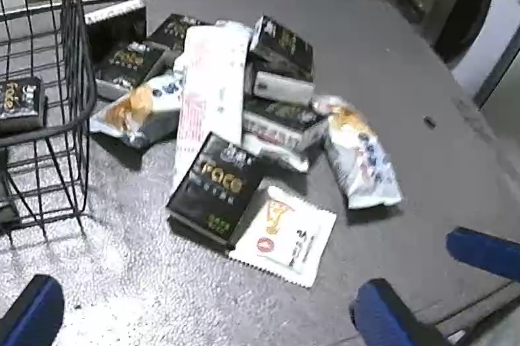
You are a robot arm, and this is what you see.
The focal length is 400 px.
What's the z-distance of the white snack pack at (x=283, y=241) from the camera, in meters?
0.27m, roughly.

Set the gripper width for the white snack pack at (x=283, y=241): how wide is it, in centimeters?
Close to 6cm.

